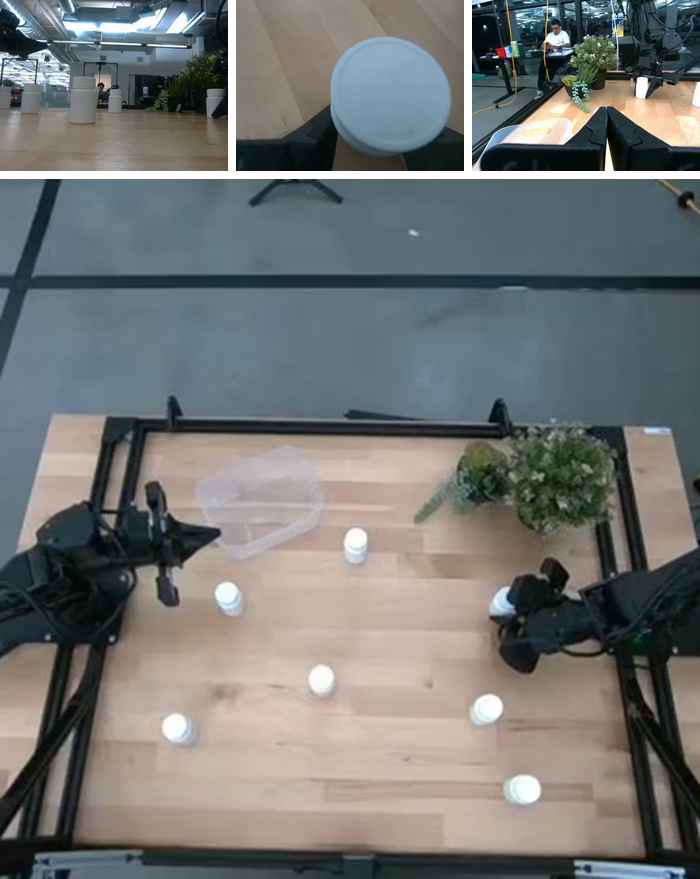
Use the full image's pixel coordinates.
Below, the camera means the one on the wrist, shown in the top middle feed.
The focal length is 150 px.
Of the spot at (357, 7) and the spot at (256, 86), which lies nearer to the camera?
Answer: the spot at (256, 86)
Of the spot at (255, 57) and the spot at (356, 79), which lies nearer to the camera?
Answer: the spot at (356, 79)
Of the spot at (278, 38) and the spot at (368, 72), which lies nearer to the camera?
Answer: the spot at (368, 72)
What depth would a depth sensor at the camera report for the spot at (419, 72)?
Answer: 61 millimetres
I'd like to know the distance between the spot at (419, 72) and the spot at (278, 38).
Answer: 123 millimetres
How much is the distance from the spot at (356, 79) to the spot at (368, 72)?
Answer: 6 millimetres
